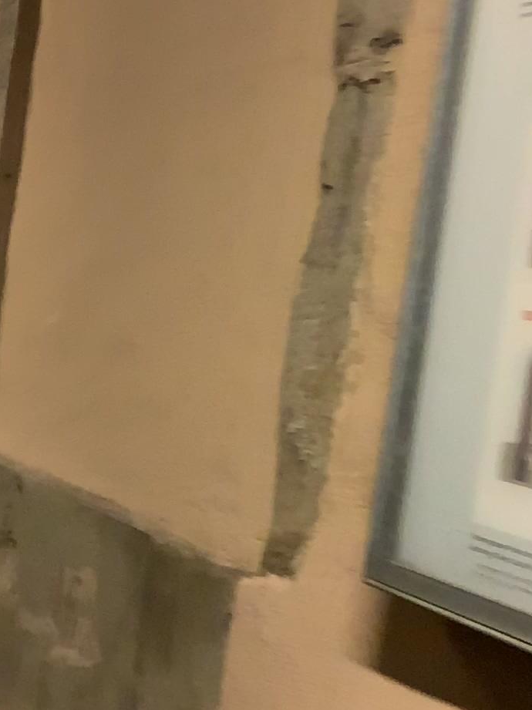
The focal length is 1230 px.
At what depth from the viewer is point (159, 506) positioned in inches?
76.5

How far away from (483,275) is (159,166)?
99cm

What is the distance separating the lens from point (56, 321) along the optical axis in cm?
239

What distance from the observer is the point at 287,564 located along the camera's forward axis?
1.55 m

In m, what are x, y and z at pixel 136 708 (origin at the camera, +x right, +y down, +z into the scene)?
(-0.19, 0.53, 1.84)

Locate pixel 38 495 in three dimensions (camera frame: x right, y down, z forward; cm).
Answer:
(-41, 25, 221)

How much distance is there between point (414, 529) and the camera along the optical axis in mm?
1258

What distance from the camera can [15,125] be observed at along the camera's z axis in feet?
8.73

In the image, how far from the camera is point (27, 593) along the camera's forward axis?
2.21 metres

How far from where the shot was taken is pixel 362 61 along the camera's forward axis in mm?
1559

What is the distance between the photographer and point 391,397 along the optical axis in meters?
1.35

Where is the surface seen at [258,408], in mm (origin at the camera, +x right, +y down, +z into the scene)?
(-10, 74, 1708)

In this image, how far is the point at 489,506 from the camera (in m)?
1.17
